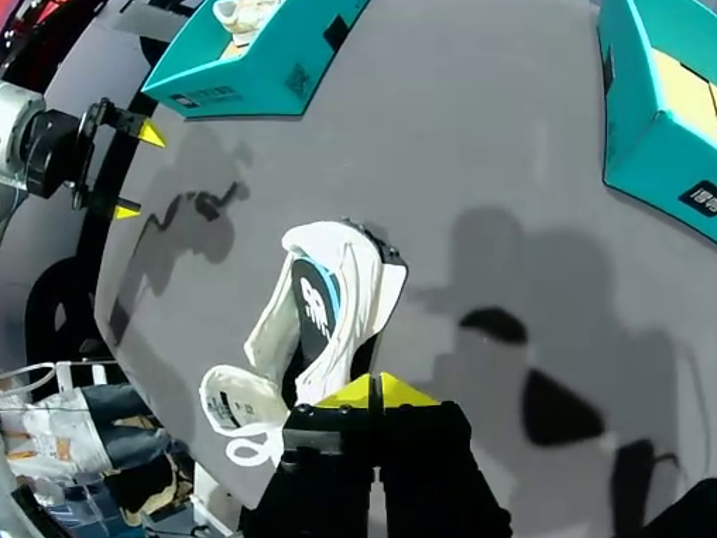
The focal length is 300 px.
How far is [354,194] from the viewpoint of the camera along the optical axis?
13.32 inches

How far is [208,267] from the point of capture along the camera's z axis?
0.426 m

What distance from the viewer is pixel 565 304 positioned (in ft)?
0.777

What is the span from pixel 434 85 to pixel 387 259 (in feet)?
0.748

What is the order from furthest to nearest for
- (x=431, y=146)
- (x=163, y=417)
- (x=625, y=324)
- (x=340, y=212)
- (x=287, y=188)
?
1. (x=163, y=417)
2. (x=287, y=188)
3. (x=340, y=212)
4. (x=431, y=146)
5. (x=625, y=324)

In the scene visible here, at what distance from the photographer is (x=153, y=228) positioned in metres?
0.523

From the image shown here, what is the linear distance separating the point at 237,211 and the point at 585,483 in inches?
22.69

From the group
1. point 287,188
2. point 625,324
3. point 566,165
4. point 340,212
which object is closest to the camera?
point 625,324

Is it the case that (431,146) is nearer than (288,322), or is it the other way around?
(288,322)

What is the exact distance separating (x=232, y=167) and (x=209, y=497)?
38.02 inches

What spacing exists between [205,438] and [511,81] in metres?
0.689

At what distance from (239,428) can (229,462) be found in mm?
308

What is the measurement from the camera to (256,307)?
1.237 ft

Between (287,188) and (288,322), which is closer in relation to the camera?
(288,322)

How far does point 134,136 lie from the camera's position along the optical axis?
23.3cm

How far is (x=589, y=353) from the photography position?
219 mm

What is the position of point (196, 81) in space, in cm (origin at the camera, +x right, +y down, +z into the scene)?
(-24.7, -27.9, 33.7)

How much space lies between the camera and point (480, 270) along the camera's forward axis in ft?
0.901

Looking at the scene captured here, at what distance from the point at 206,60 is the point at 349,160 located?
1.695 feet

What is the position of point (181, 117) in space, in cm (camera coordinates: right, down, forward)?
(-42.3, -35.2, 55.1)

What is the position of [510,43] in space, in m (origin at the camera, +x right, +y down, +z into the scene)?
(0.198, -0.306, 0.278)

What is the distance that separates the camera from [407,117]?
32.5cm
